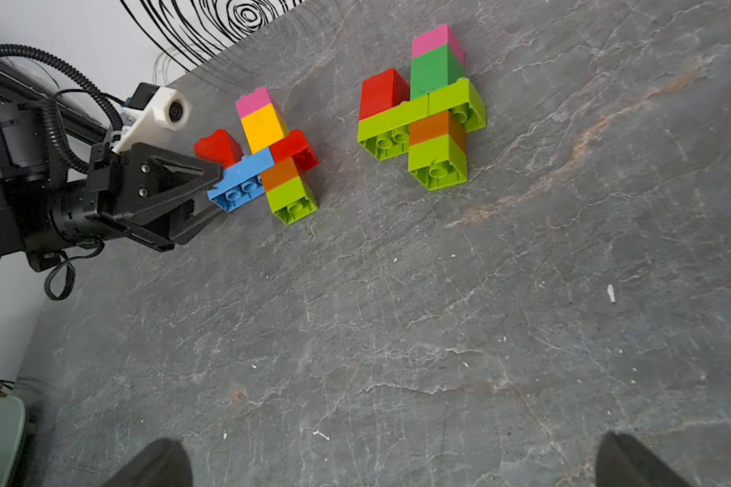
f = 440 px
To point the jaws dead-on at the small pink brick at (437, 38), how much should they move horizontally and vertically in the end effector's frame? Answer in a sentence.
Move the gripper 3.2 centimetres to the right and 4.7 centimetres up.
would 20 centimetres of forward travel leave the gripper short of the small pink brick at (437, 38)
Yes
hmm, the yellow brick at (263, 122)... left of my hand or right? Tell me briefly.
Left, that's it.
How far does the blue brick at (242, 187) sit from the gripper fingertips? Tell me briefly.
Close to 34.9 centimetres.
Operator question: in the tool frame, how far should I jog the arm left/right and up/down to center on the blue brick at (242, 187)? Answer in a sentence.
To center the blue brick at (242, 187) on the tool axis, the gripper moves 14.3 centimetres to the left and 7.7 centimetres down.
